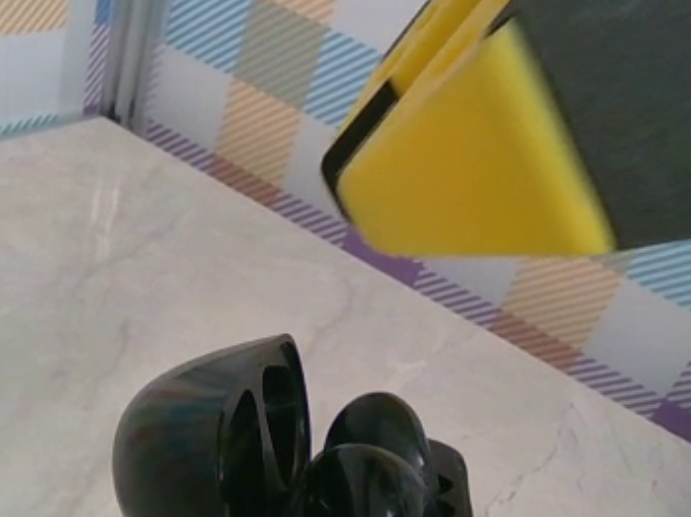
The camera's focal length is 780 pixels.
How far is it from the surface at (64, 312) over to the surface at (239, 261), in centimetres? Answer in a sentence.
The distance of the surface at (64, 312) from the surface at (239, 261) is about 16.6 cm.
Given the surface at (484, 243) and the surface at (164, 338), return the one farther from the camera. Answer in a sentence.
Measured from the camera, the farther of the surface at (484, 243) and the surface at (164, 338) is the surface at (164, 338).
How much farther into the scene does the surface at (239, 261) lie than the surface at (496, 158), in centimetres? Answer in a sentence.
Relative to the camera, the surface at (239, 261) is deeper than the surface at (496, 158) by 55.3 cm.
